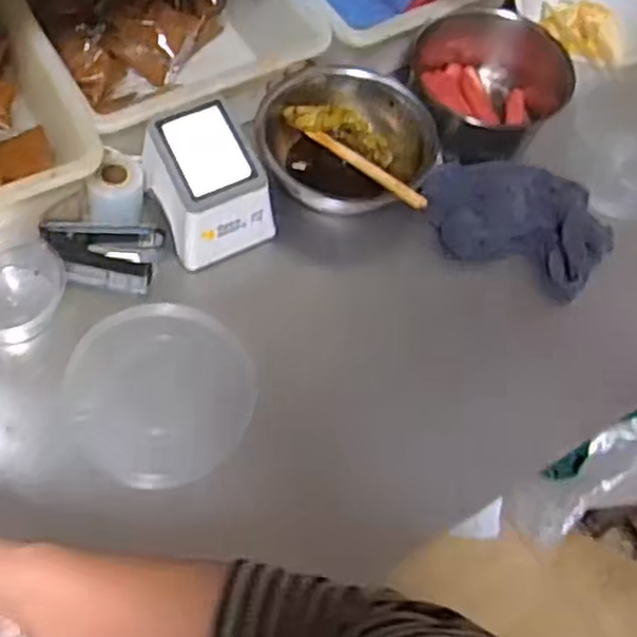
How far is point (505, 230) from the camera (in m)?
0.769
